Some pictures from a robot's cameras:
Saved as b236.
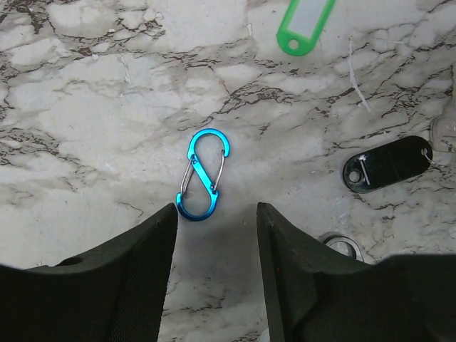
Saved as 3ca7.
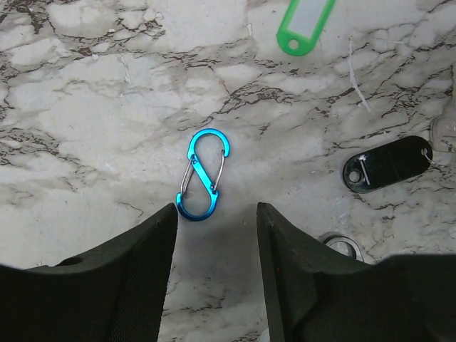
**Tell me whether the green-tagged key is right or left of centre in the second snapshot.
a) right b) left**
a

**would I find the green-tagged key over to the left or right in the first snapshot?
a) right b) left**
a

